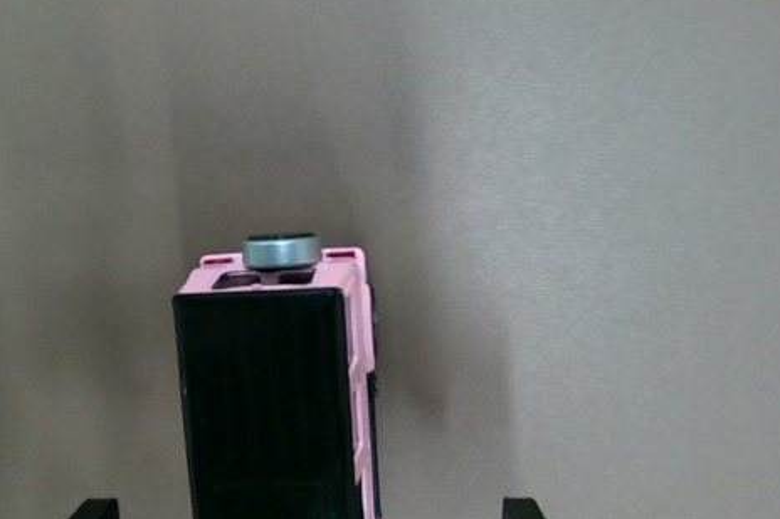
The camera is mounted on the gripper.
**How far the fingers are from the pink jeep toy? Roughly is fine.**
5 cm.

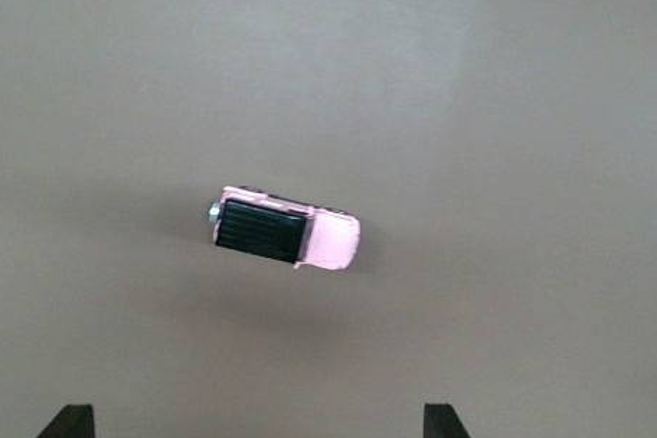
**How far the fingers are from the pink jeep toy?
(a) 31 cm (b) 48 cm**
(a) 31 cm

